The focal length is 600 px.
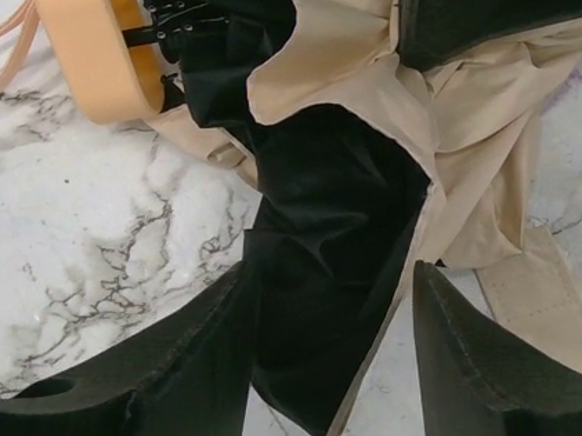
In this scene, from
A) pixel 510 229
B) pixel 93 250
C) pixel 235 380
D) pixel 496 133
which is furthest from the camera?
pixel 93 250

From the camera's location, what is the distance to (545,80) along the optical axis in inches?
7.28

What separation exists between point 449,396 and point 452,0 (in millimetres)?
118

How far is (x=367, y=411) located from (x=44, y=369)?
117 mm

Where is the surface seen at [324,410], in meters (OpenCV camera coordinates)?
(0.009, 0.049, 0.155)

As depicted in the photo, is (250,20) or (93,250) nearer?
(250,20)

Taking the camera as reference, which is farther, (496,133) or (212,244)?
(212,244)

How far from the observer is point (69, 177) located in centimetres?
23.2

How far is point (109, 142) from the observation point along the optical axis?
231 mm

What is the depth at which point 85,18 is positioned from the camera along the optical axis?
0.19 metres

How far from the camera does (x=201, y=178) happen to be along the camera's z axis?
0.742 ft

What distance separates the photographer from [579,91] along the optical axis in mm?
211

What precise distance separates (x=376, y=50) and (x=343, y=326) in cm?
8.4

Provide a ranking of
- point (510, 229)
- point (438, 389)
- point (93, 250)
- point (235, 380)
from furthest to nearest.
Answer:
point (93, 250)
point (510, 229)
point (235, 380)
point (438, 389)

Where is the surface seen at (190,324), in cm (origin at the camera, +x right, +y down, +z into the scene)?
(-1.6, 1.8, 10.4)

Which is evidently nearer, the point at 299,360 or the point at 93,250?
the point at 299,360

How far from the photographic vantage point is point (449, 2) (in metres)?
0.16

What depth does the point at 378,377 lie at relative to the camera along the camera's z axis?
21.6 cm

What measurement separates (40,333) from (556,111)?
206 mm

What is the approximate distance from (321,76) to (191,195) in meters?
0.08

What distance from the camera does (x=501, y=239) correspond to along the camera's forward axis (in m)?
0.20

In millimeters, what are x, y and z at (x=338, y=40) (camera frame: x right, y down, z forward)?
(14, -50, 168)
